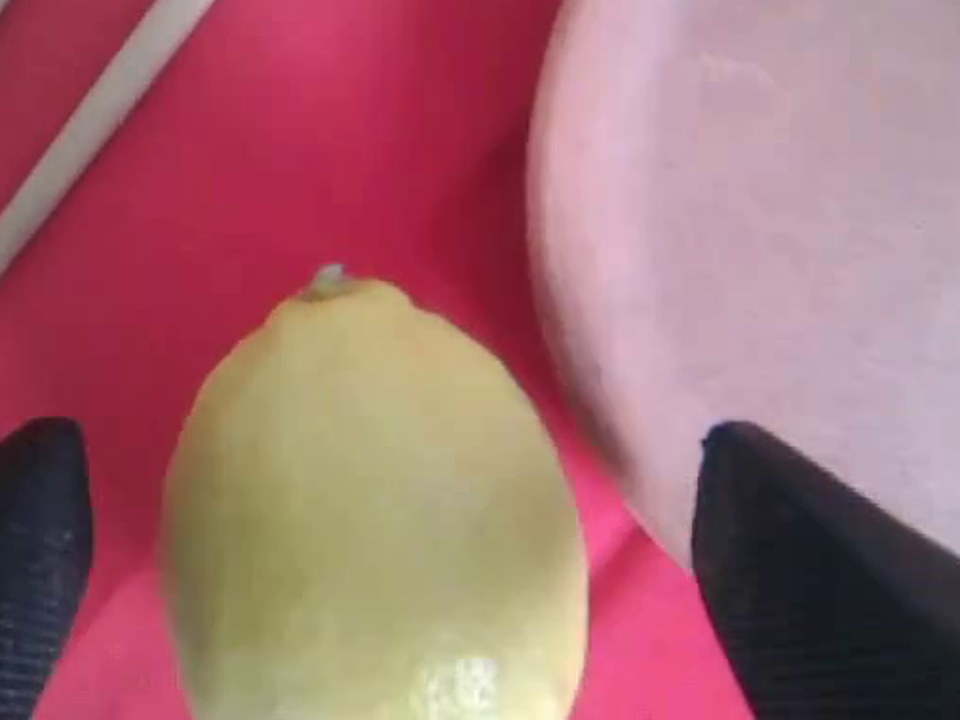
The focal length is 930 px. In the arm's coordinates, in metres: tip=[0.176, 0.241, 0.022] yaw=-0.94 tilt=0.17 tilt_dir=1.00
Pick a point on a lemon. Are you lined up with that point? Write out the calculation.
Lemon: pixel (375, 511)
Where the gripper would land: (401, 490)
Error right in the image ~ -0.002 m
Error up in the image ~ 0.005 m (measured parallel to the ground, though from here the point appears below the landing spot)
Image right, in the arm's axes = (cos(yaw), sin(yaw)) = (cos(-0.94), sin(-0.94)) = (0.590, -0.808)
Image up, in the arm's axes = (-sin(yaw), cos(yaw)) = (0.808, 0.590)
Move = error right * image right + error up * image up = -0.002 * (0.590, -0.808) + 0.005 * (0.808, 0.590) = (0.003, 0.005) m
New position = tip + move = (0.176, 0.241) + (0.003, 0.005) = (0.179, 0.246) m
Distance to move = sqrt(0.003**2 + 0.005**2) = 0.006 m
Lined up (within 0.02 m)? 0.006 < 0.02, so yes
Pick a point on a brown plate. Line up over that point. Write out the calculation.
Brown plate: pixel (793, 151)
Where the gripper would land: (401, 490)
Error right in the image ~ 0.056 m
Error up in the image ~ 0.042 m
Image right, in the arm's axes = (cos(yaw), sin(yaw)) = (cos(-0.94), sin(-0.94)) = (0.590, -0.808)
Image up, in the arm's axes = (-sin(yaw), cos(yaw)) = (0.808, 0.590)
Move = error right * image right + error up * image up = 0.056 * (0.590, -0.808) + 0.042 * (0.808, 0.590) = (0.067, -0.020) m
New position = tip + move = (0.176, 0.241) + (0.067, -0.020) = (0.243, 0.221) m
Distance to move = sqrt(0.067**2 + (-0.020)**2) = 0.070 m
Lined up before the move (within 0.02 m)? 0.070 >= 0.02, so no
